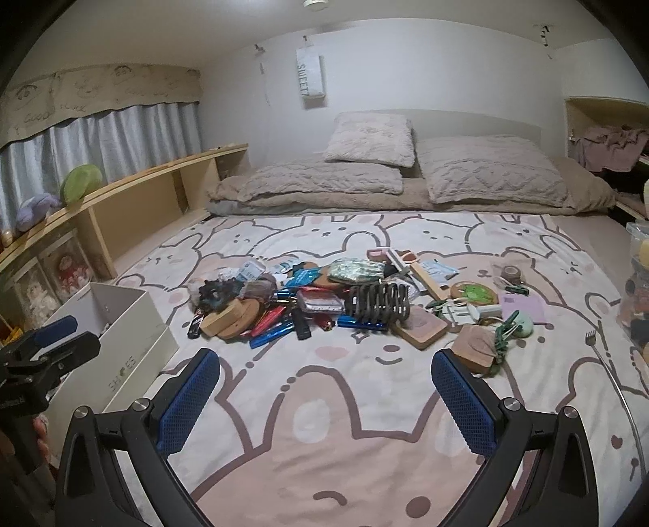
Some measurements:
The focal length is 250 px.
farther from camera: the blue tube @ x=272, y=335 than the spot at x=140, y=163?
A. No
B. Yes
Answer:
A.
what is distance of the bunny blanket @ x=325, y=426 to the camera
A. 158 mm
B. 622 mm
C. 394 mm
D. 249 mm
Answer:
D.
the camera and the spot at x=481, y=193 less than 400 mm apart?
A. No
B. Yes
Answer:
A.
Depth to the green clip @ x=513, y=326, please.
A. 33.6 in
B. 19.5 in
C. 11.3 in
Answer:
C.
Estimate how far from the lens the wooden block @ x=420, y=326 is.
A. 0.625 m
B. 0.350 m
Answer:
B.
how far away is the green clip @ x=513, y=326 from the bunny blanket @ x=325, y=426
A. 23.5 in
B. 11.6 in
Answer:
B.
